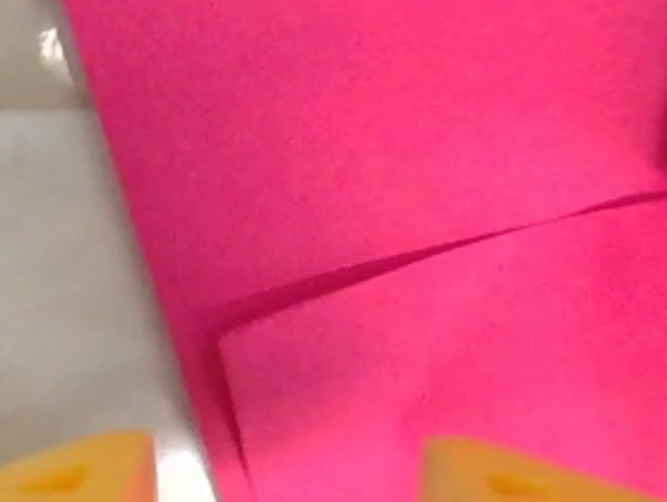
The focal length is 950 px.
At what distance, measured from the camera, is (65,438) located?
116mm

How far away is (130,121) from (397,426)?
55 millimetres

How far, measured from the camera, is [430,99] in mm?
124

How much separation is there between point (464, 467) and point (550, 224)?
57 mm

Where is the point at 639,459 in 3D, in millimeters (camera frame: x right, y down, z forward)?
(46, 31, 149)

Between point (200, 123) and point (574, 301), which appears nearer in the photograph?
point (200, 123)

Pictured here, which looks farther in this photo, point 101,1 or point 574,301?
point 574,301

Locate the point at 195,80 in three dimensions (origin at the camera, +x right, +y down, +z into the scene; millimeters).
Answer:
(-17, -21, 112)

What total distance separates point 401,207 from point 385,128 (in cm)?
1.1

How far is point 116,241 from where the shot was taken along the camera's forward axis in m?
0.114

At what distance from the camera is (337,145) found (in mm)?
120

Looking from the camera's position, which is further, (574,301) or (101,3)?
(574,301)

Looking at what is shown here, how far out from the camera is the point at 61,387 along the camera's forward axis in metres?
0.114

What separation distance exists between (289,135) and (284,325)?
0.024 meters

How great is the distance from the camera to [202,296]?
0.387 feet

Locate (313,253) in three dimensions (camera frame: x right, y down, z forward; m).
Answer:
(-0.003, 0.000, 0.122)

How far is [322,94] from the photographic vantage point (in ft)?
0.388

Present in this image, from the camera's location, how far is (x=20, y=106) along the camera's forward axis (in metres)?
0.106

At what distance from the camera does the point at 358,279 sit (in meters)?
0.125
